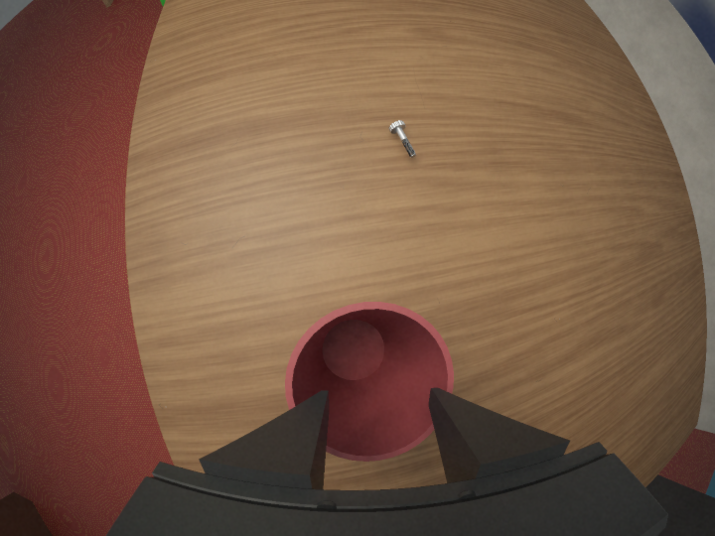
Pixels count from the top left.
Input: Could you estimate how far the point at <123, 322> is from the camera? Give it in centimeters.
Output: 78.1 centimeters
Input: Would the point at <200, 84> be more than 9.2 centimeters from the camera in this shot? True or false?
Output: True
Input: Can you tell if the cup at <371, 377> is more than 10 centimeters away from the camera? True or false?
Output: True
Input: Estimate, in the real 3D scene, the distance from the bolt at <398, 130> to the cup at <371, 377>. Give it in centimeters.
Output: 19.7 centimeters
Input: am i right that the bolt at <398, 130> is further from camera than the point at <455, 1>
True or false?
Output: False
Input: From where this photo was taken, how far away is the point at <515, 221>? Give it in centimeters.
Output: 23.9 centimeters
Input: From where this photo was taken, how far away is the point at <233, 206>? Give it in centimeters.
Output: 21.6 centimeters
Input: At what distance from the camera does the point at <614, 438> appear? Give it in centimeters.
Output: 23.1 centimeters
